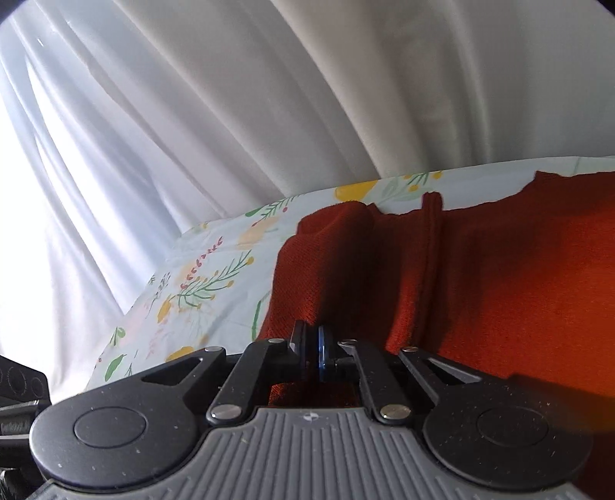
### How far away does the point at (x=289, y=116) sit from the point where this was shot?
Roughly 13.8 in from the viewpoint.

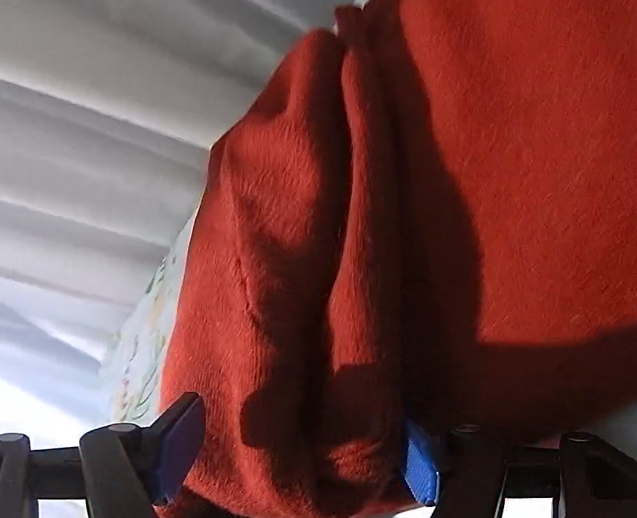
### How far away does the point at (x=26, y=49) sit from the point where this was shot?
Roughly 13.5 in from the viewpoint.

